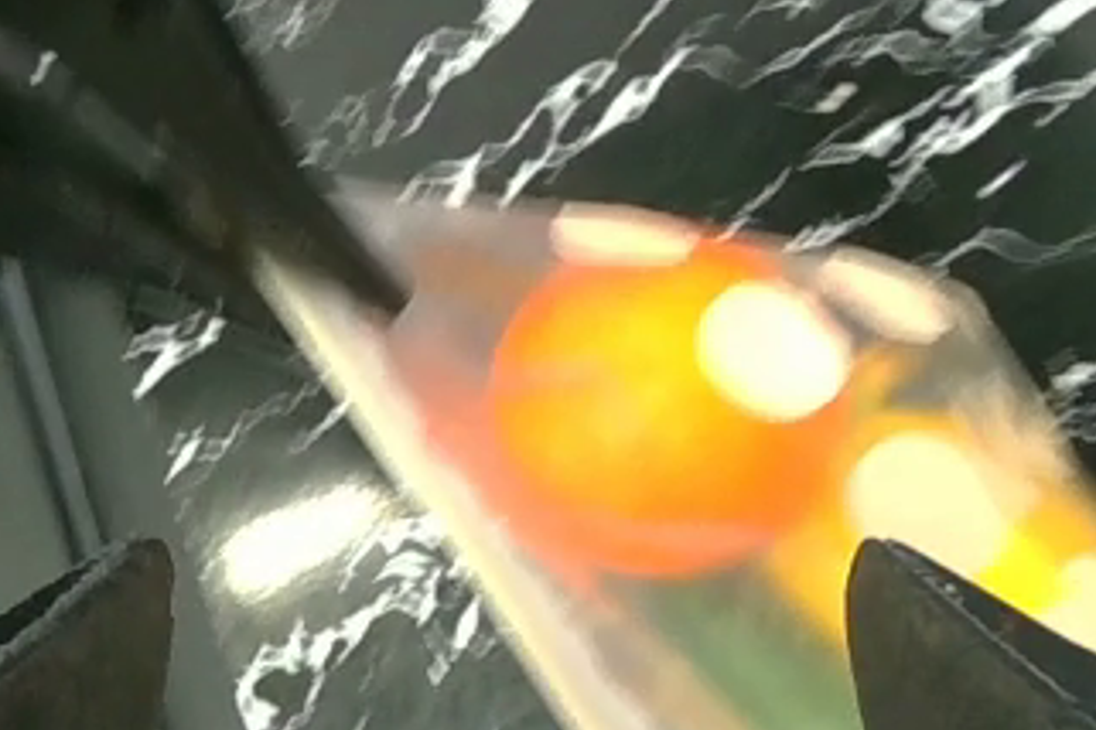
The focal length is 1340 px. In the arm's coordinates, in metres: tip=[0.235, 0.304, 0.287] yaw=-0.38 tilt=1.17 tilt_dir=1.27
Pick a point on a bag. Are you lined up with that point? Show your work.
Bag: at (776, 656)
Spot straight below the gripper: (587, 626)
Gap right in the image ≈ 0.027 m
Gap up in the image ≈ -0.004 m
Image right, in the arm's axes = (cos(yaw), sin(yaw)) = (cos(-0.38), sin(-0.38)) = (0.929, -0.371)
Image up, in the arm's axes = (-sin(yaw), cos(yaw)) = (0.371, 0.929)
Move = gap right × image right + gap up × image up = 0.027 × (0.929, -0.371) + (-0.004) × (0.371, 0.929) = (0.024, -0.014) m
Target = tip + move = (0.235, 0.304) + (0.024, -0.014) = (0.259, 0.290) m
Length of the move = √(0.024² + (-0.014)²) = 0.028 m
Lined up (within 0.02 m)? 0.028 ≥ 0.02, so no
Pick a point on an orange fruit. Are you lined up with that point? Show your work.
Orange fruit: at (667, 393)
Spot straight below the gripper: (587, 626)
Gap right in the image ≈ 0.011 m
Gap up in the image ≈ 0.044 m
Image right, in the arm's axes = (cos(yaw), sin(yaw)) = (cos(-0.38), sin(-0.38)) = (0.929, -0.371)
Image up, in the arm's axes = (-sin(yaw), cos(yaw)) = (0.371, 0.929)
Move = gap right × image right + gap up × image up = 0.011 × (0.929, -0.371) + 0.044 × (0.371, 0.929) = (0.027, 0.037) m
Target = tip + move = (0.235, 0.304) + (0.027, 0.037) = (0.262, 0.341) m
Length of the move = √(0.027² + 0.037²) = 0.046 m
Lined up (within 0.02 m)? 0.046 ≥ 0.02, so no
